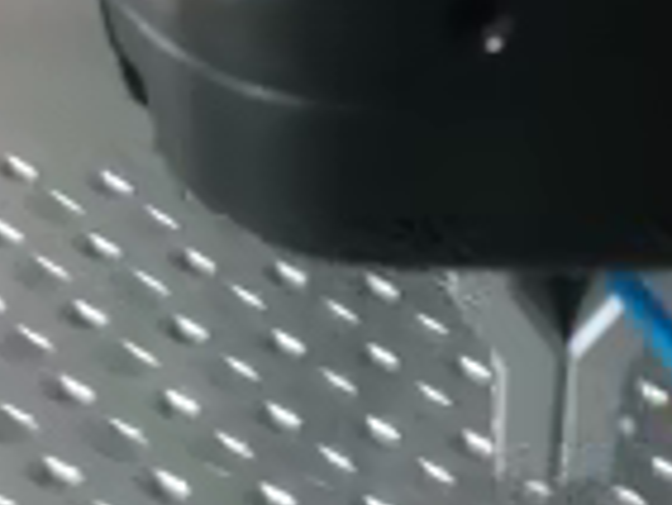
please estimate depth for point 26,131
0.33 metres
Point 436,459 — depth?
0.29 metres
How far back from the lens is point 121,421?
0.28 metres
